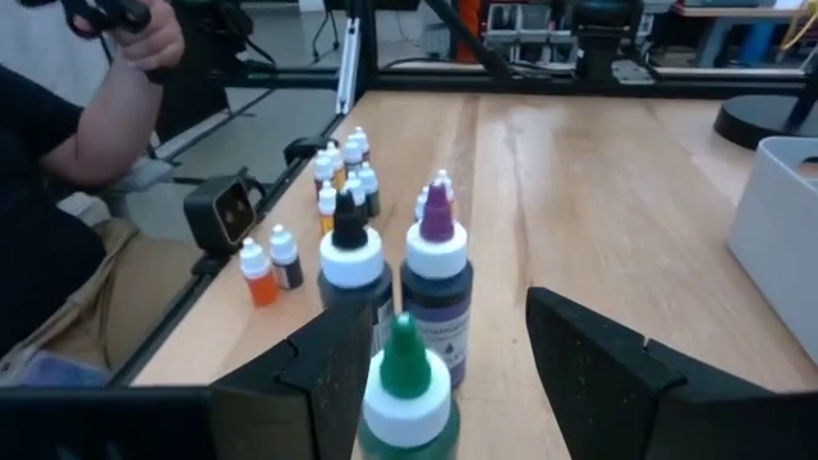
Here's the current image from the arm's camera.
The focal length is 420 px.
Gripper needs to go left or right to reach the food coloring bottle at x=355, y=272?
Answer:
left
Forward distance along the gripper's pointing direction, fingertips to the purple-capped bottle at x=436, y=267?
Answer:
approx. 2.5 inches
